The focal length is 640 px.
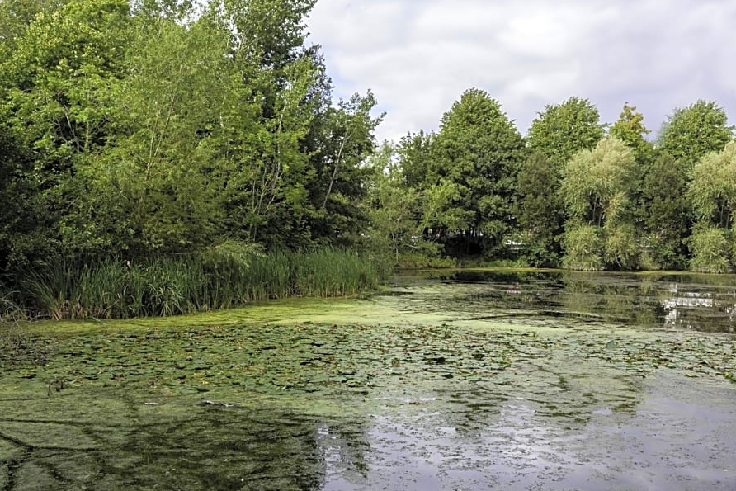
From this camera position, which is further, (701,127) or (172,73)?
(701,127)

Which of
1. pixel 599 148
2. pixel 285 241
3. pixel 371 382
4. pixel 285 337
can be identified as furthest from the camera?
pixel 599 148

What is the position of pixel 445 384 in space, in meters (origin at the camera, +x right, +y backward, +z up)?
(0.72, -6.00, -1.30)

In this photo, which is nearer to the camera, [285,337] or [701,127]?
[285,337]

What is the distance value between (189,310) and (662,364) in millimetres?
7504

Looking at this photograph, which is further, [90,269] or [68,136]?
[68,136]

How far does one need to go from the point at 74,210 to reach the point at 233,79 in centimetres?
648

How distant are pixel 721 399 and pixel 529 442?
2351 mm

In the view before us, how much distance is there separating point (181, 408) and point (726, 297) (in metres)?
16.2

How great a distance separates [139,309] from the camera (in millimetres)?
10353

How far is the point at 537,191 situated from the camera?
3320 cm

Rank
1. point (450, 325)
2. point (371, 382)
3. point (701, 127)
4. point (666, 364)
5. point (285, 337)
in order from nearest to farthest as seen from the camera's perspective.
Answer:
1. point (371, 382)
2. point (666, 364)
3. point (285, 337)
4. point (450, 325)
5. point (701, 127)

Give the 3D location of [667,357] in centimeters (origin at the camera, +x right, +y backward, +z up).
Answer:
(354, -757, -133)

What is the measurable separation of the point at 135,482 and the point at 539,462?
7.76 feet

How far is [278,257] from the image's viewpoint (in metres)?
14.4

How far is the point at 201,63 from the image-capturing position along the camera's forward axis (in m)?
12.1

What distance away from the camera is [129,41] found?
15.7 meters

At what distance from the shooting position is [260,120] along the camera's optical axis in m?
17.7

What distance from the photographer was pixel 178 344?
7792mm

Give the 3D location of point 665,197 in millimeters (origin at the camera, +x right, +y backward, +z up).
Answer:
(15070, -32486, 2423)

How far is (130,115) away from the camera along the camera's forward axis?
435 inches

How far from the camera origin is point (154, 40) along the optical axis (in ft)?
37.3

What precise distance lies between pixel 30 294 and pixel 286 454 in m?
7.61
